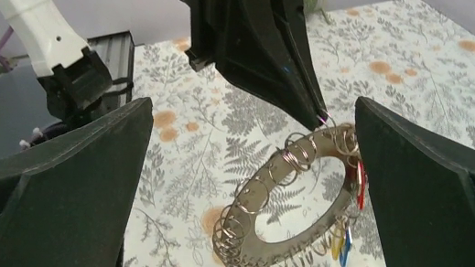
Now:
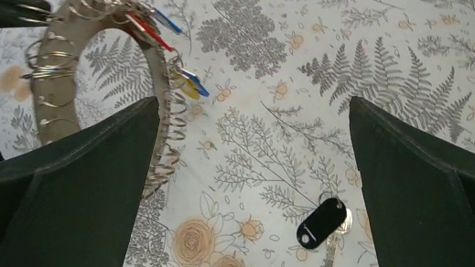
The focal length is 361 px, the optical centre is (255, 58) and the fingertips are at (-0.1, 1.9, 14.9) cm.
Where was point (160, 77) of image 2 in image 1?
[331, 215]
